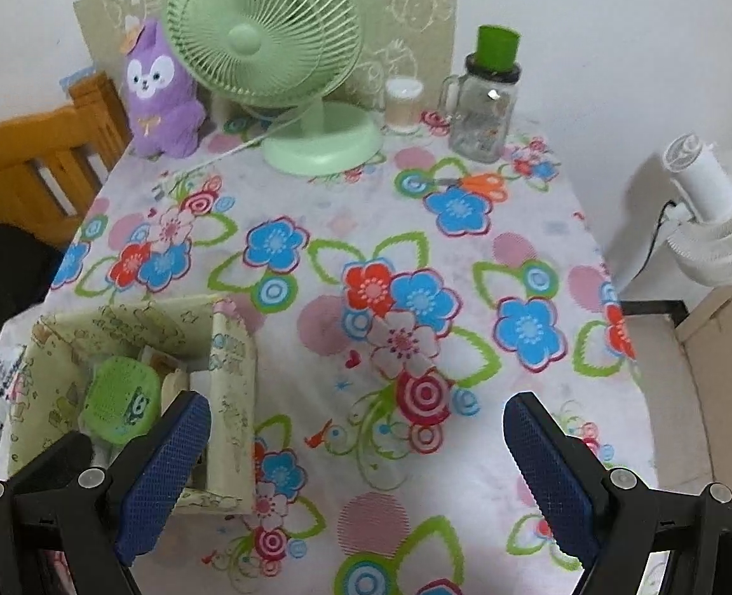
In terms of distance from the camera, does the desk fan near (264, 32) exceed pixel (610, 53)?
No
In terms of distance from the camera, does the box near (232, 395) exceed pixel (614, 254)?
No
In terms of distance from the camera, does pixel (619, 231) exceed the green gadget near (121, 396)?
Yes
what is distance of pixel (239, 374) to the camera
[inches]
11.2 inches, roughly.
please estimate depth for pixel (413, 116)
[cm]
Pixel (413, 116) sits about 52.4 centimeters away.
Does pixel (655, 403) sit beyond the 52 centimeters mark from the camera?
Yes
